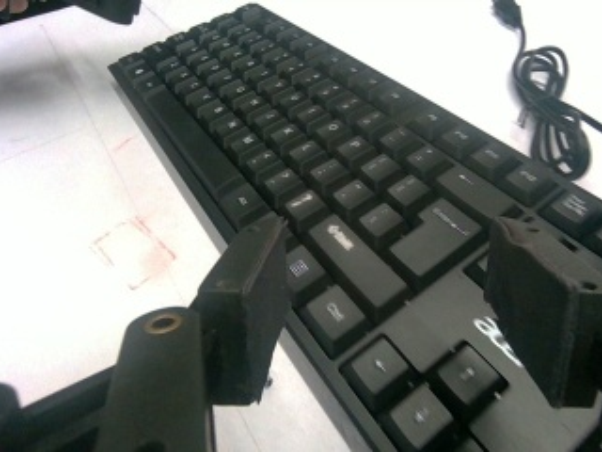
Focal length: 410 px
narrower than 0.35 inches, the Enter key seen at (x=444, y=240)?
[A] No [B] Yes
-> [A]
